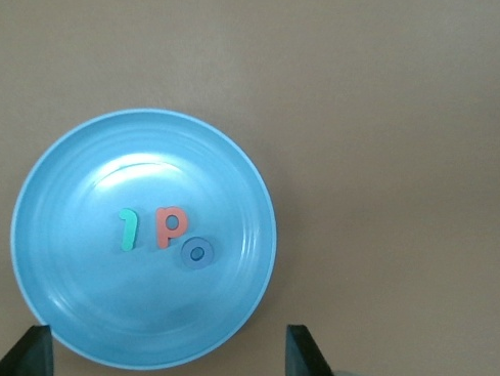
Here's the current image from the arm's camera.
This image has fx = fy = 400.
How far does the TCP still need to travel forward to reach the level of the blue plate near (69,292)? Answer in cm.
Ignoring sideways offset, the blue plate near (69,292) is ahead of the fingertips along the tool axis by 14.0 cm.
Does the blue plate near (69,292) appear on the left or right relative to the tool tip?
The lateral correction needed for the blue plate near (69,292) is to the left.
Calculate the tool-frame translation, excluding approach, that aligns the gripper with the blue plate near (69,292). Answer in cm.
The alignment correction needed for the blue plate near (69,292) in the tool frame is 8.8 cm to the left and 3.5 cm down.
